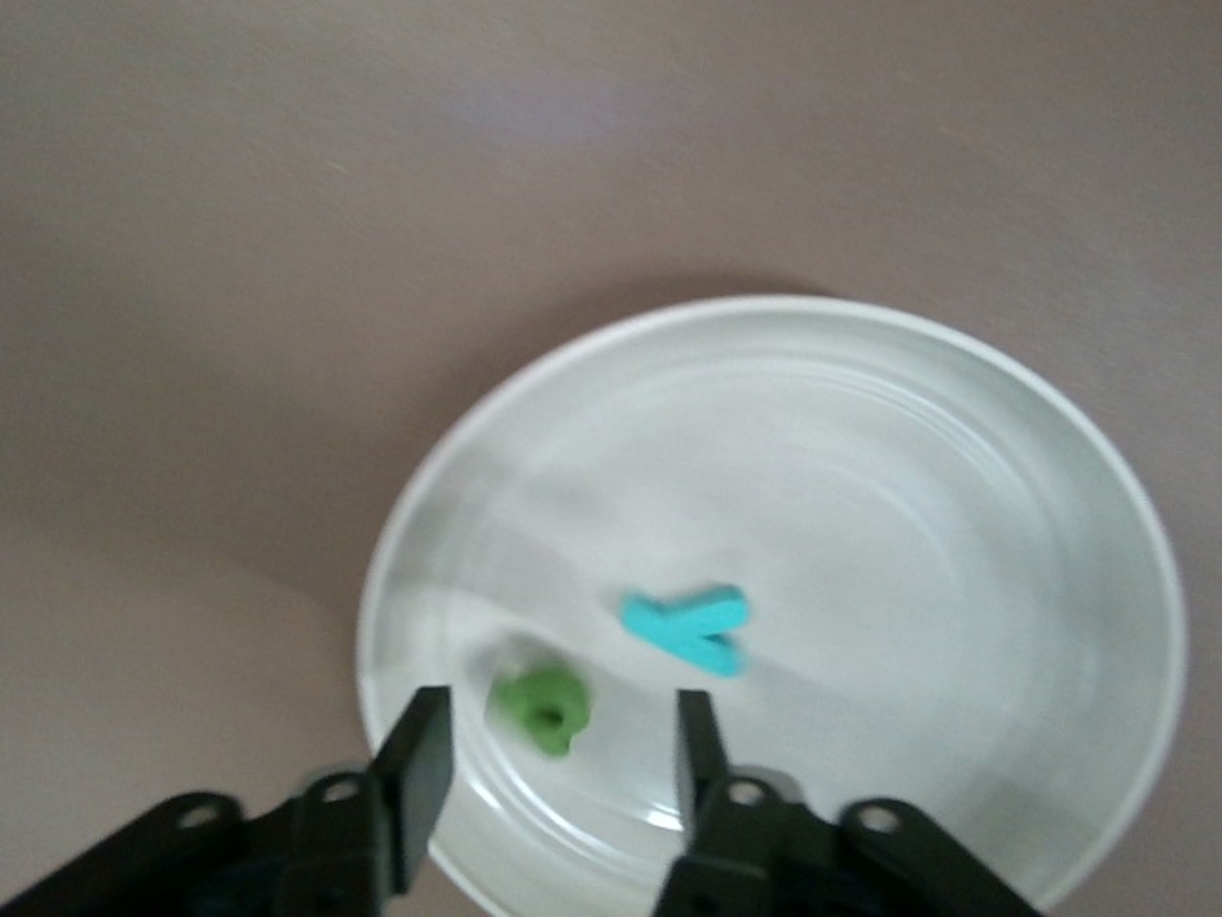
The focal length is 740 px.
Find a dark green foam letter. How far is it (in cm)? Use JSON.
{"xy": [543, 705], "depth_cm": 20.3}
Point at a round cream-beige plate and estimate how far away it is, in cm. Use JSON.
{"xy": [915, 478], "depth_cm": 18.1}
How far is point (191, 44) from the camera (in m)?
0.166
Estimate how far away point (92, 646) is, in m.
0.214
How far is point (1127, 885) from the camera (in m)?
0.218
